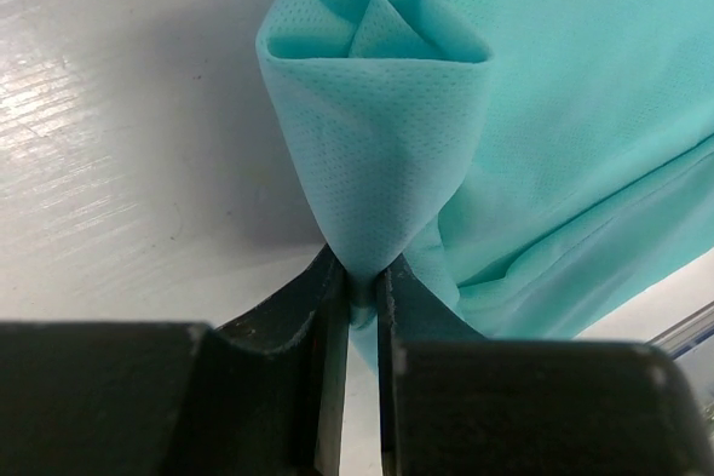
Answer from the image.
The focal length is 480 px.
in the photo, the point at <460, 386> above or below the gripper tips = below
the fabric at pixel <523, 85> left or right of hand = right
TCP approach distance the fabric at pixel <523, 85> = 1.2 in
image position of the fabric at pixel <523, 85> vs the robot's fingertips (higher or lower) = higher
